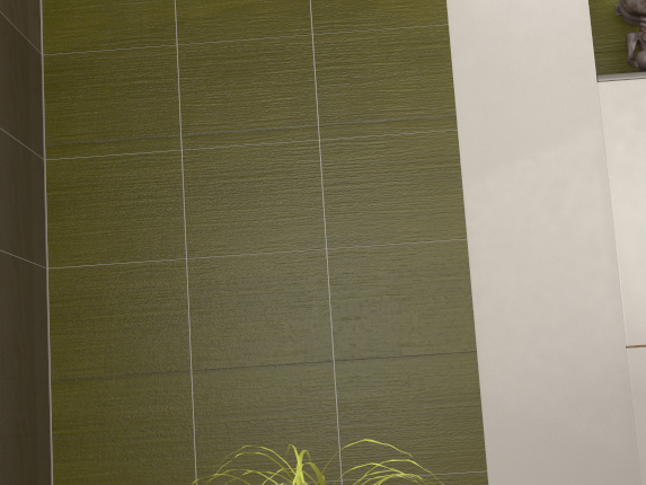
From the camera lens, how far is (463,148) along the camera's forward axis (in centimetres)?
373

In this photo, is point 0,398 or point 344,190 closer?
point 0,398

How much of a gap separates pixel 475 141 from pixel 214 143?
0.98 meters

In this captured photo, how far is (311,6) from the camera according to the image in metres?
3.84

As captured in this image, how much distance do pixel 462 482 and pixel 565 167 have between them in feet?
3.97

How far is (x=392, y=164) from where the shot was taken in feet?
12.2

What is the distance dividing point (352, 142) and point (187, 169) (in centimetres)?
63

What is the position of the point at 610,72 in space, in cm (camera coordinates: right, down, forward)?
(122, -72, 423)

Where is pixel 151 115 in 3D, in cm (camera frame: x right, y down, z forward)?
(-65, -48, 381)

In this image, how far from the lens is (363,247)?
3.69 meters

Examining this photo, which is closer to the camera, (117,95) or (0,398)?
(0,398)

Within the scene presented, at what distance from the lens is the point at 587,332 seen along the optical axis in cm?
361

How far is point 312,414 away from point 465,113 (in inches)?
49.3

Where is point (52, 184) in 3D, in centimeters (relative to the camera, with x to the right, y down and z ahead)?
(-102, -22, 378)

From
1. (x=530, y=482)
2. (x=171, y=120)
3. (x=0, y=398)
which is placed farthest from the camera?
(x=171, y=120)

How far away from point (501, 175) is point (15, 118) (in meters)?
1.76

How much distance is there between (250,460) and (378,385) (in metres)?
0.53

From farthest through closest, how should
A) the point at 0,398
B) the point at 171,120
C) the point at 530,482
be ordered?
the point at 171,120, the point at 530,482, the point at 0,398

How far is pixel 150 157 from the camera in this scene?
378 cm

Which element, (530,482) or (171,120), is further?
(171,120)

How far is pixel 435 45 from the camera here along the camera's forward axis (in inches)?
149

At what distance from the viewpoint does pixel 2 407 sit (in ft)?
10.4

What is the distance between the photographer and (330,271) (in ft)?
12.1
